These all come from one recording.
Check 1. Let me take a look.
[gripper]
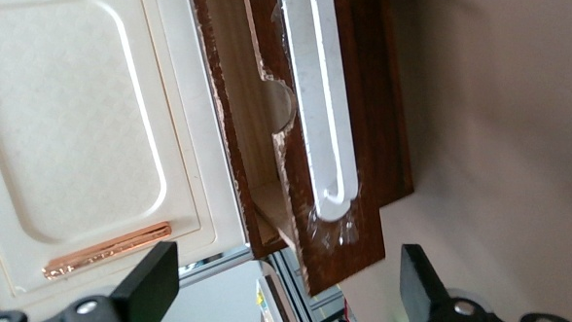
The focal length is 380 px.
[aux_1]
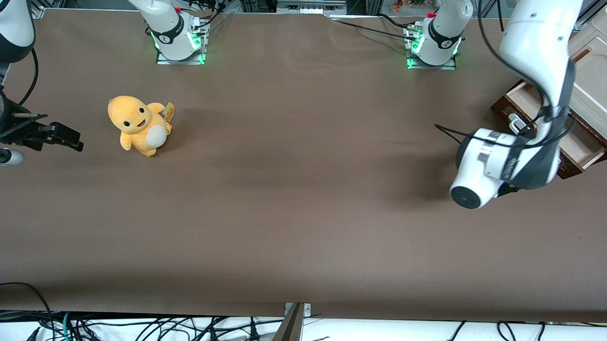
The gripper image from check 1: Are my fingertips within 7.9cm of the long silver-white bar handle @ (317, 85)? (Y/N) N
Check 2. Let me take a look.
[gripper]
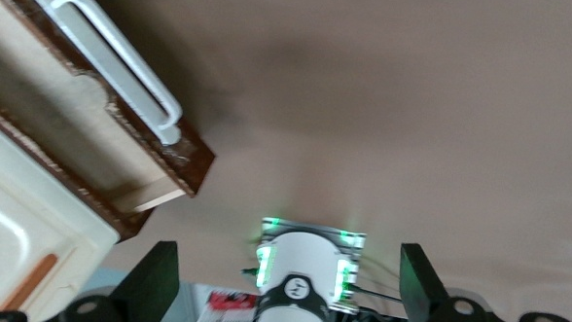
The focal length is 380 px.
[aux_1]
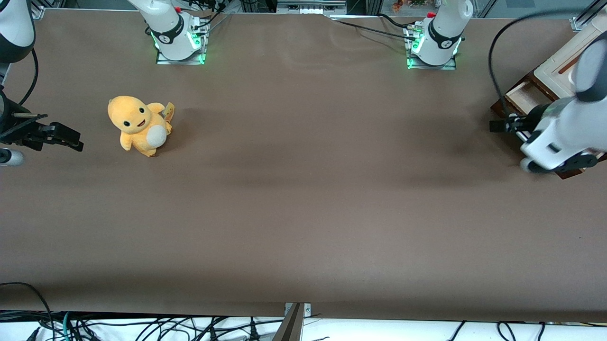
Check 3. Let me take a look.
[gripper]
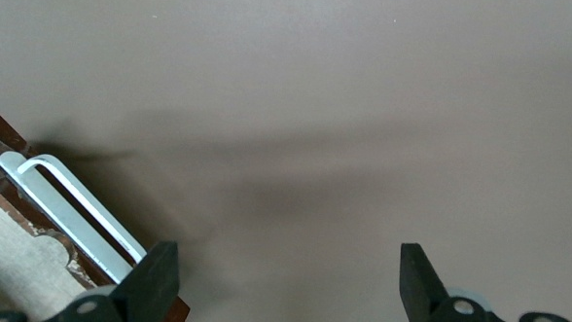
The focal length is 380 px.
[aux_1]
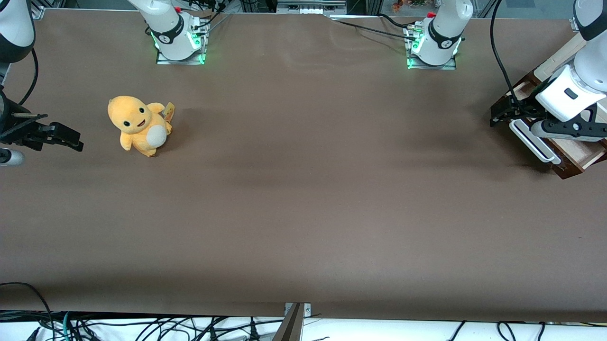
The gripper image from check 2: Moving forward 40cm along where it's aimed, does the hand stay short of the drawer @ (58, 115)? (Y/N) N
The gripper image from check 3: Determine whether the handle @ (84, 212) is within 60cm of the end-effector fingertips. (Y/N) Y
